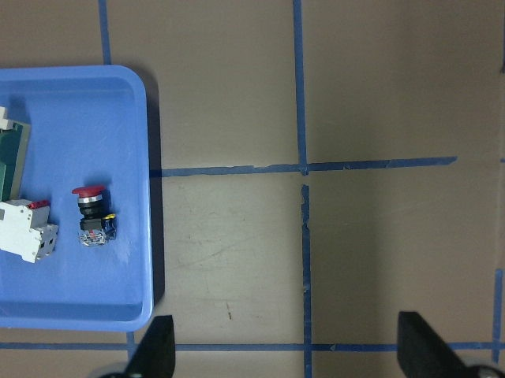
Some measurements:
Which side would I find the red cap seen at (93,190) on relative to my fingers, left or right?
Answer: left
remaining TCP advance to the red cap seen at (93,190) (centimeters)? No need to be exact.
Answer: 30
